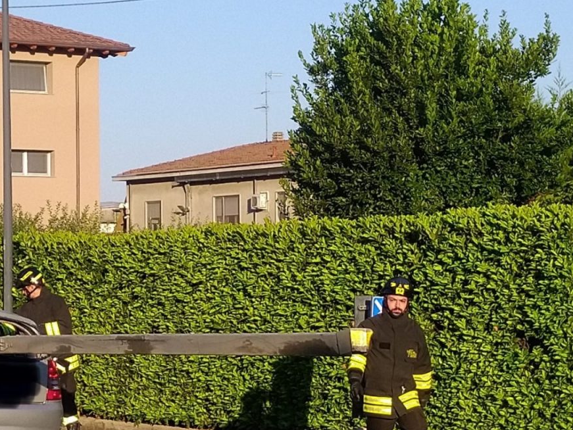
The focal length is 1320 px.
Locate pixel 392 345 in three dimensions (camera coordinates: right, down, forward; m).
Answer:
(0.87, 1.07, 10.86)

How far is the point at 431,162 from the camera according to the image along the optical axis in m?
24.5

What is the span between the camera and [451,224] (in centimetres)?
1343

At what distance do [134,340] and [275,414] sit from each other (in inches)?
159

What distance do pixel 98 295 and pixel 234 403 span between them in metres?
2.84

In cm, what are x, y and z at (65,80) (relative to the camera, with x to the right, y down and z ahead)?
(-672, -409, 3988)

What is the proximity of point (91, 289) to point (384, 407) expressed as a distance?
7.52 meters

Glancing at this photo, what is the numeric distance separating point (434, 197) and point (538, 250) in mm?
11727

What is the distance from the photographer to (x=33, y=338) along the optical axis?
1229cm

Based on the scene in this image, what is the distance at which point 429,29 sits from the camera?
2462cm

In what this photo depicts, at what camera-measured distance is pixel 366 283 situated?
14145 mm

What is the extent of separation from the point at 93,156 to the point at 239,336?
30.6 metres

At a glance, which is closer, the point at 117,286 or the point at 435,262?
the point at 435,262

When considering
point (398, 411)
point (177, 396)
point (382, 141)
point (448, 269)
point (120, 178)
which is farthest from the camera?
point (120, 178)

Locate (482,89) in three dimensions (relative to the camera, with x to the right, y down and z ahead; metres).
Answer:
(3.55, -2.28, 24.23)

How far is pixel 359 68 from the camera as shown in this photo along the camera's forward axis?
24.5 meters

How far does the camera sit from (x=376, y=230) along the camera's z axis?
14096mm

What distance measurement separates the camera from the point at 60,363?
546 inches

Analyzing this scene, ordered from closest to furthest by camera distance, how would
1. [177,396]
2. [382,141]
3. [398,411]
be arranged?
[398,411]
[177,396]
[382,141]

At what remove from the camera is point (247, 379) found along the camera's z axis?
1541 centimetres

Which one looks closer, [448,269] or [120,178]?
[448,269]

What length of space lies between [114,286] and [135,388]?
1356 mm
